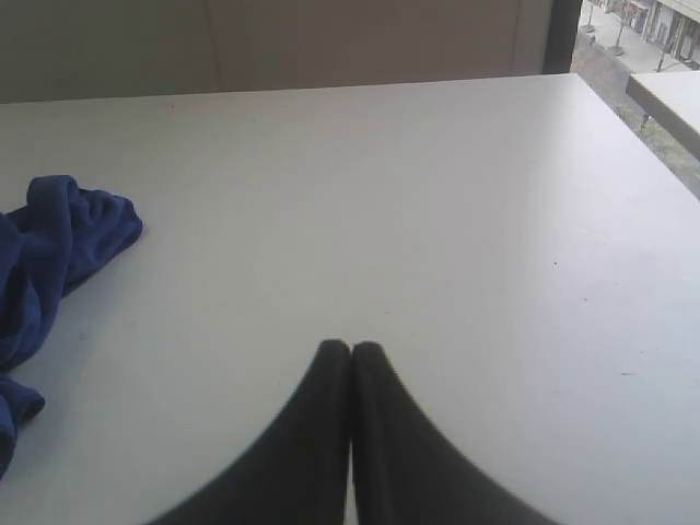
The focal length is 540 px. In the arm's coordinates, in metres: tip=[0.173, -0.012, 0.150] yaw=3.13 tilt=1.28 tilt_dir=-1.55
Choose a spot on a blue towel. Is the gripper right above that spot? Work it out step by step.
Blue towel: pixel (55, 253)
Spot straight below the gripper: below the image
Gap right in the image ≈ -0.214 m
Gap up in the image ≈ 0.221 m
Image right, in the arm's axes = (cos(yaw), sin(yaw)) = (cos(3.13), sin(3.13)) = (-1.000, 0.012)
Image up, in the arm's axes = (-sin(yaw), cos(yaw)) = (-0.012, -1.000)
Move = gap right × image right + gap up × image up = -0.214 × (-1.000, 0.012) + 0.221 × (-0.012, -1.000) = (0.211, -0.224) m
Target = tip + move = (0.173, -0.012) + (0.211, -0.224) = (0.384, -0.236) m
Distance to move = √(0.211² + (-0.224)²) = 0.308 m
Lined up (within 0.02 m)? 0.308 ≥ 0.02, so no
